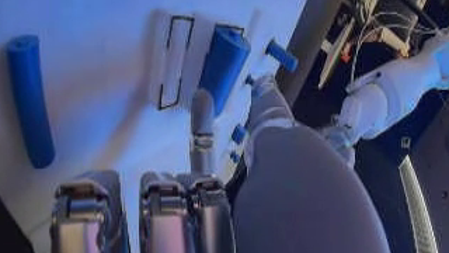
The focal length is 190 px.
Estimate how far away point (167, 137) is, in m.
0.175
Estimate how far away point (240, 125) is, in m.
0.304
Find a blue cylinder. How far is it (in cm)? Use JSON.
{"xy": [223, 63], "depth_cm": 13.6}
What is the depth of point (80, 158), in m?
0.100
